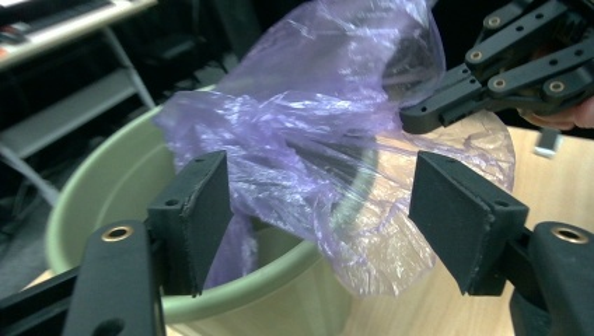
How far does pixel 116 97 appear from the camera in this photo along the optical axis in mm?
1822

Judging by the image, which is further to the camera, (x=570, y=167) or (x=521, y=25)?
(x=570, y=167)

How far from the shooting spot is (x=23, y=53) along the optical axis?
3.722ft

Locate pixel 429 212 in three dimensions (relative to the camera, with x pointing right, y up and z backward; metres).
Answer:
(0.042, -0.014, -0.096)

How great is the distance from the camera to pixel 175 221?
0.070 metres

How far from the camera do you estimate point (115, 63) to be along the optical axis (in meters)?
1.888

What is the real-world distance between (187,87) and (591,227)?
87.72 inches

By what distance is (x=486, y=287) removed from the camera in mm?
78

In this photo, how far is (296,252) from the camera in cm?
14.0

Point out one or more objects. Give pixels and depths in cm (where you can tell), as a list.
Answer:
- bucket [86, 203]: 21.6 cm
- bag [315, 91]

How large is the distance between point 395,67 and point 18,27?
185.4 centimetres

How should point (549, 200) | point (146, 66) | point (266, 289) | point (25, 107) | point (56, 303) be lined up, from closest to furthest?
point (56, 303) → point (266, 289) → point (549, 200) → point (25, 107) → point (146, 66)

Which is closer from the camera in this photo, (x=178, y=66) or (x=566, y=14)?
(x=566, y=14)

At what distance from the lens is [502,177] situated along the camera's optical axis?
16.3 centimetres

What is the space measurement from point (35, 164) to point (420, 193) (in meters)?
2.220

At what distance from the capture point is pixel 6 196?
5.234 feet

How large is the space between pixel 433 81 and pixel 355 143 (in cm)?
5.3

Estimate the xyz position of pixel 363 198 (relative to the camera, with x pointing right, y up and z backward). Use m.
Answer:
(0.035, -0.016, -0.160)
